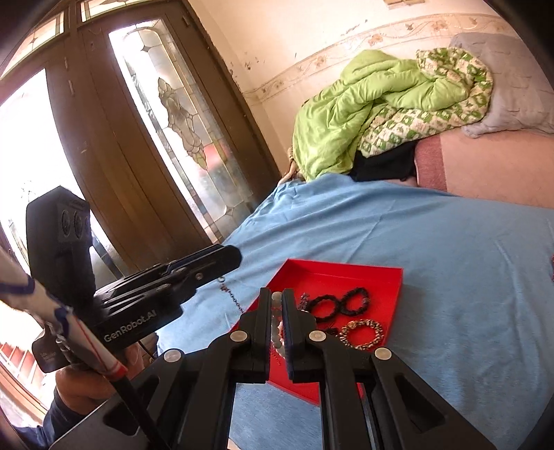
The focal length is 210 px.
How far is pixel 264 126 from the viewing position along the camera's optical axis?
117.4cm

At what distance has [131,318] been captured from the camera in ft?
0.270

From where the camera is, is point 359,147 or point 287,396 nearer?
point 287,396

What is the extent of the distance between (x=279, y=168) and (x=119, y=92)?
1059 mm

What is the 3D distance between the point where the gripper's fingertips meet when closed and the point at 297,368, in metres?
0.064

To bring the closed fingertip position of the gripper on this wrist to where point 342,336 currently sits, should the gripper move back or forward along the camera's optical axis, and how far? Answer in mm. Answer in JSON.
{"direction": "forward", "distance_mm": 139}

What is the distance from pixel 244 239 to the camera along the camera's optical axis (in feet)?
2.157

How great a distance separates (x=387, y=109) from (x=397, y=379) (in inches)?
30.03

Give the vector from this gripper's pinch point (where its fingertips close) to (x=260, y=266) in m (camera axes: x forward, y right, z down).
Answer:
(0.382, -0.033, 0.031)

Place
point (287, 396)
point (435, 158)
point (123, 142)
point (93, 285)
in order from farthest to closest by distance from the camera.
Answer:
point (123, 142), point (435, 158), point (287, 396), point (93, 285)

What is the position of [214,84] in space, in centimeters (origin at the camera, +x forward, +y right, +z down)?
(95.0, -33.7, -88.1)

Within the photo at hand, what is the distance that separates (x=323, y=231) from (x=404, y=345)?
35.0 centimetres

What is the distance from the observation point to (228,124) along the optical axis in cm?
105.5

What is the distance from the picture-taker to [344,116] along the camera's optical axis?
2.006ft

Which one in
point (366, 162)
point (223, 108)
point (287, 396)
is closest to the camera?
point (287, 396)

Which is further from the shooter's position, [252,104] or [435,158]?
[252,104]

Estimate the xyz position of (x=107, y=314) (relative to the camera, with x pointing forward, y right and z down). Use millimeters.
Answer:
(78, -84, 38)

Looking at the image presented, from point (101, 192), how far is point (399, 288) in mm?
1075

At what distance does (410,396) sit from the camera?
4.5 cm

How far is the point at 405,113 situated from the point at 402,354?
645 mm

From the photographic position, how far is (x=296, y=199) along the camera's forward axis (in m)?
0.768

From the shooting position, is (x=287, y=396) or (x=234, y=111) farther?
(x=234, y=111)

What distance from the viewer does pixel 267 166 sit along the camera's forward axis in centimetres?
124.9

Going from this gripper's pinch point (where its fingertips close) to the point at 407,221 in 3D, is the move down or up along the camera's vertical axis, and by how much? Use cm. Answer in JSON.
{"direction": "up", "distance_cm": 7.8}

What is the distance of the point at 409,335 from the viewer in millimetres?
231

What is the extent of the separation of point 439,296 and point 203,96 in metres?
1.283

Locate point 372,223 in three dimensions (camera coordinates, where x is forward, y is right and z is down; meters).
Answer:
(0.480, 0.244, -0.038)
